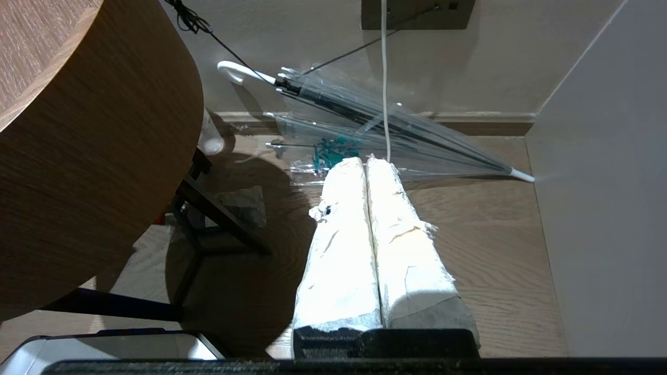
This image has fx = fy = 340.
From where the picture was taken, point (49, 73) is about 19.4 cm away.
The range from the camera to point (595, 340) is 56.4 cm.
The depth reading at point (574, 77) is 61.5 cm.
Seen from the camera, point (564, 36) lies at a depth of 55.8 cm.
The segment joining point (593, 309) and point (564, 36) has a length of 46.7 cm.
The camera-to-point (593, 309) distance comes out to 56.6 cm.
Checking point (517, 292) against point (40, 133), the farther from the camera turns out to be point (517, 292).
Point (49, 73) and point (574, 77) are 75.8 cm apart.
